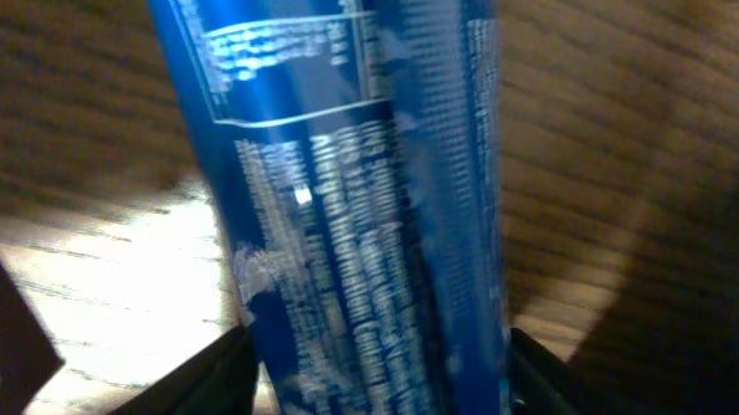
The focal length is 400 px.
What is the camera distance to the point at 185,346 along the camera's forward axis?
0.312 feet

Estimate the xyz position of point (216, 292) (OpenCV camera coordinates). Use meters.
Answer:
(-0.034, 0.019, 0.091)

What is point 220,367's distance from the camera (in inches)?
2.95

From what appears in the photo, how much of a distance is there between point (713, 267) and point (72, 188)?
151mm

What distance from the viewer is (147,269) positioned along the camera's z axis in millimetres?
87

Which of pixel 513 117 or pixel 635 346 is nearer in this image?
pixel 513 117

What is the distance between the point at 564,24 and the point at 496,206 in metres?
0.039

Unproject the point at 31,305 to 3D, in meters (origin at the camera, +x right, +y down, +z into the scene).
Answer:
(-0.074, 0.021, 0.088)

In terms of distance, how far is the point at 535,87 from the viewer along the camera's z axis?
8.2cm

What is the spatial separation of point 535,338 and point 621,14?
77 mm

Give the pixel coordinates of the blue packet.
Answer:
[359, 205]

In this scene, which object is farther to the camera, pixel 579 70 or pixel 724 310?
pixel 724 310

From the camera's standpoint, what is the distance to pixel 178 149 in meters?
0.079

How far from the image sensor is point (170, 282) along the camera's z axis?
0.089 m

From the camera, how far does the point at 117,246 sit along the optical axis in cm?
8.5

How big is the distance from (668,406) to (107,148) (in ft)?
0.534

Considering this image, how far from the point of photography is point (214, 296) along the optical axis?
0.091 m

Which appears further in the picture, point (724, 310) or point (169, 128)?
point (724, 310)
